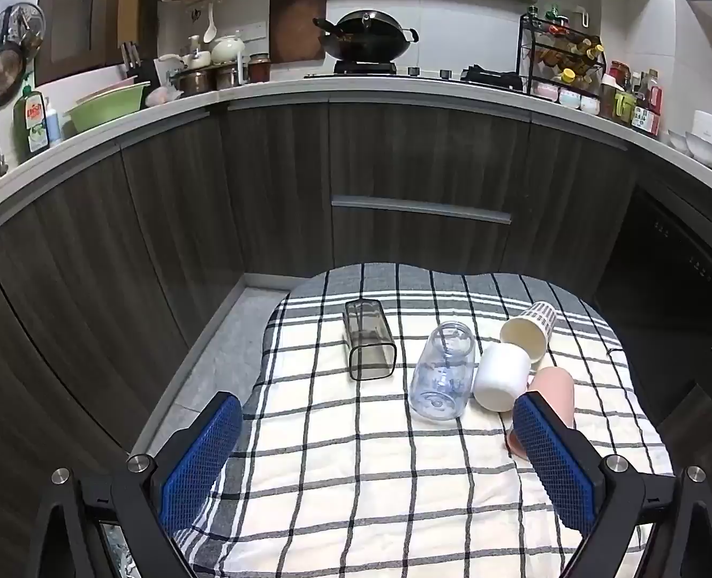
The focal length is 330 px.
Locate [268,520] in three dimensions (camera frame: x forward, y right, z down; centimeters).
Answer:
(26.4, -9.3, 23.2)

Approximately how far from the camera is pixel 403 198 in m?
1.014

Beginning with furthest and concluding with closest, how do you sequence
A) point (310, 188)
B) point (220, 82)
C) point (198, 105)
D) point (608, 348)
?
point (220, 82) → point (310, 188) → point (198, 105) → point (608, 348)

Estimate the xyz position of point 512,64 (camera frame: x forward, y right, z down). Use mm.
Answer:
(1078, 665, -1002)

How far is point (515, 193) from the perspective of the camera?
91.8cm

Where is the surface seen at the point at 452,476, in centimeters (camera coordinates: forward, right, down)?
(30.4, 10.2, 20.2)

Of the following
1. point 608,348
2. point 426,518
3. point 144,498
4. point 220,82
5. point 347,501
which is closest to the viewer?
point 144,498

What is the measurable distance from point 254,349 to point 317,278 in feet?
2.079

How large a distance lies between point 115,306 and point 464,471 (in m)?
0.792

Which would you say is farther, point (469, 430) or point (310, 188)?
point (310, 188)

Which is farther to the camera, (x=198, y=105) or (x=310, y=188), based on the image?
(x=310, y=188)

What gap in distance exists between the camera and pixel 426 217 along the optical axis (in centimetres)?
103.2

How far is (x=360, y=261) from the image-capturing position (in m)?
1.191

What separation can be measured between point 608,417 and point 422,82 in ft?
2.902

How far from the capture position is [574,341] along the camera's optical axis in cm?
45.4

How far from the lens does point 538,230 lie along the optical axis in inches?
38.09

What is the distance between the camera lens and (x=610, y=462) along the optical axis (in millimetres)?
56

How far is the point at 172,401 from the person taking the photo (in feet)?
2.960

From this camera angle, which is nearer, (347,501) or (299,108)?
(347,501)

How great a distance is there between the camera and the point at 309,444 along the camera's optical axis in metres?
0.341

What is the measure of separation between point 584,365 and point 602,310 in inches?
29.34

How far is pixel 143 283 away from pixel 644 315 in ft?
4.619

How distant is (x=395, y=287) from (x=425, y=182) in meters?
0.530
